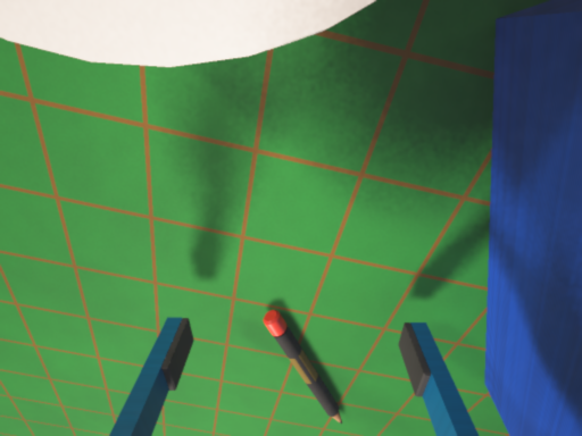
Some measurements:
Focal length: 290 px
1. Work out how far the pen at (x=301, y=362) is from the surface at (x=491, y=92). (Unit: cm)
12.2 cm
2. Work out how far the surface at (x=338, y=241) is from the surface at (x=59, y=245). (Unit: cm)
10.7 cm
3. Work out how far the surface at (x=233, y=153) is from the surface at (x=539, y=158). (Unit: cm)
7.5 cm
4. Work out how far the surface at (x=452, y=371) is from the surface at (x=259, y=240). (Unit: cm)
11.4 cm
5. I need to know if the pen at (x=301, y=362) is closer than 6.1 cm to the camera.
no
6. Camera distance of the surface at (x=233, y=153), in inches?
3.5 in
